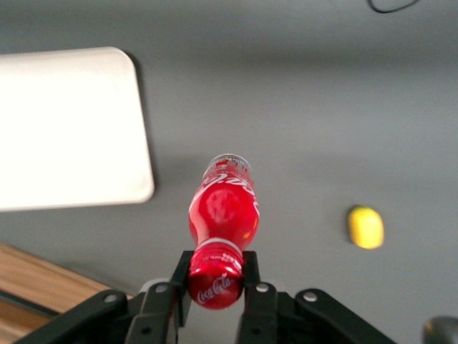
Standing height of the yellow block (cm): 4.3
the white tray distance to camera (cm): 48.4
